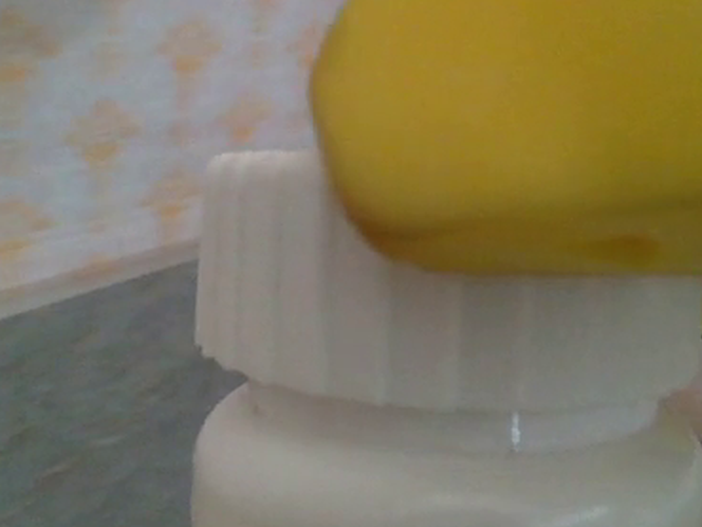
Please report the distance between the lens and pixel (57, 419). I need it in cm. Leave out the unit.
43.7
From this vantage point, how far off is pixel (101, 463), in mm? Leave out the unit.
415
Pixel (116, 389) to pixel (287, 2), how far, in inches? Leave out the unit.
13.9
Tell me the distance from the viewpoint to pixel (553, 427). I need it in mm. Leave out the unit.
53
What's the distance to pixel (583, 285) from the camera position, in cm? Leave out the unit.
5.1
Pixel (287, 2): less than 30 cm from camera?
No.
